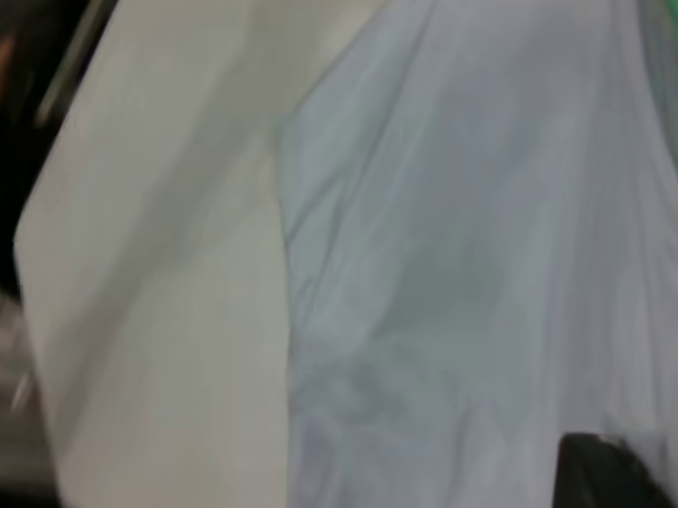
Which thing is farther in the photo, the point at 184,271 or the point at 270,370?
the point at 184,271

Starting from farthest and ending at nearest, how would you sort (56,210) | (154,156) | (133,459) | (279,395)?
(56,210)
(154,156)
(133,459)
(279,395)

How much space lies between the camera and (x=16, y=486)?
3.174ft

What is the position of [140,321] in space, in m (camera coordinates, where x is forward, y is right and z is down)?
(0.450, -0.112, 0.038)

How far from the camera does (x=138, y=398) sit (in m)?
0.426

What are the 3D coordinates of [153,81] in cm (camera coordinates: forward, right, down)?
(52.6, -12.1, -11.2)

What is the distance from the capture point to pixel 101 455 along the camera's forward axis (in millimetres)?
438

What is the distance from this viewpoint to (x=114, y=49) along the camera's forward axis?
1.965ft

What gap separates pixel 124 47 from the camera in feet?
1.919

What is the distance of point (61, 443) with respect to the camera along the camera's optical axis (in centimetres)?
47.7

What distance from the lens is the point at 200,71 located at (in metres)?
0.475

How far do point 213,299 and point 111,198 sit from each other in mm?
179

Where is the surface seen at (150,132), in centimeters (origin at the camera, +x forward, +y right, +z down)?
(51.0, -11.9, -7.7)

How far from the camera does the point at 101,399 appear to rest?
0.458 metres

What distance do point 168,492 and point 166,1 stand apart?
328 millimetres

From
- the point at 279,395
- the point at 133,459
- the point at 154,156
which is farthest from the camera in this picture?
the point at 154,156

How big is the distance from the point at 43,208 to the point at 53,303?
11.0cm

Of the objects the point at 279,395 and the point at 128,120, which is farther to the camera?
the point at 128,120

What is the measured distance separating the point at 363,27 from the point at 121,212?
23.5 centimetres

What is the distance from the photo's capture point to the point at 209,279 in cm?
40.0

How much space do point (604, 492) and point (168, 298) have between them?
13.81 inches

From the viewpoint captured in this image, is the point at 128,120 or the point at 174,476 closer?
the point at 174,476

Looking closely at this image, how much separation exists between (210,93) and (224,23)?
0.044 meters
